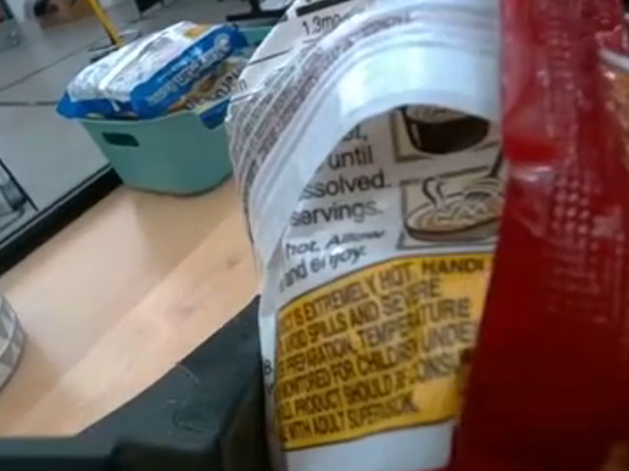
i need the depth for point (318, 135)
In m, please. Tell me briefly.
The estimated depth of point (318, 135) from the camera is 0.077 m.
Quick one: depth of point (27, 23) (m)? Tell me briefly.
Point (27, 23) lies at roughly 5.567 m from the camera.
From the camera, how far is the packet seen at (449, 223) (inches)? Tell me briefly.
The packet seen at (449, 223) has a depth from the camera of 2.7 in.
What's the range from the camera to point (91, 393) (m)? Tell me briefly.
Relative to the camera, point (91, 393) sits at a depth of 0.320 m.
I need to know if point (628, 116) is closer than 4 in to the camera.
Yep.
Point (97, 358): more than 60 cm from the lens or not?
Nope.
